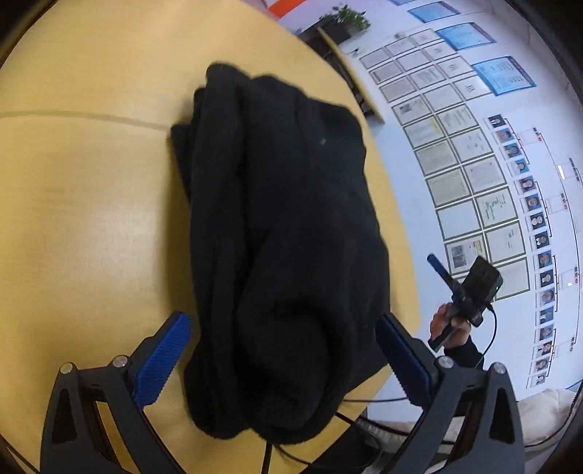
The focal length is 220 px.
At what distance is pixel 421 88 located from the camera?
131.3 centimetres

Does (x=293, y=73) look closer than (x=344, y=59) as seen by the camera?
Yes

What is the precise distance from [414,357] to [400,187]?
1.79 metres

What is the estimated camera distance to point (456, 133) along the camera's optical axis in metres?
1.18

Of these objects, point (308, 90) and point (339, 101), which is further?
point (339, 101)

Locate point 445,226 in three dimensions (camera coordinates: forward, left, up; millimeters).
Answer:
(1326, -1199, 133)

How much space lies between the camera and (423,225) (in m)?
1.44

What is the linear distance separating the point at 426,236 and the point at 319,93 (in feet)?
4.56

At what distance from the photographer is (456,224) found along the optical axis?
1.27 m

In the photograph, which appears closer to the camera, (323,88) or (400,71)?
(323,88)

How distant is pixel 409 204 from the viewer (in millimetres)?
1506

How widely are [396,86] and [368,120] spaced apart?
47.7cm

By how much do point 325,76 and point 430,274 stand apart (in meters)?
1.47

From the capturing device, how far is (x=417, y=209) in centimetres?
146.7

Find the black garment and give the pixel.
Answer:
(288, 233)

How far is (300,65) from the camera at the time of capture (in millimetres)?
488

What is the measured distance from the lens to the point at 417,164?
4.730ft

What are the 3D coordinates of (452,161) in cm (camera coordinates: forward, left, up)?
(124.4, -128.7, 63.4)
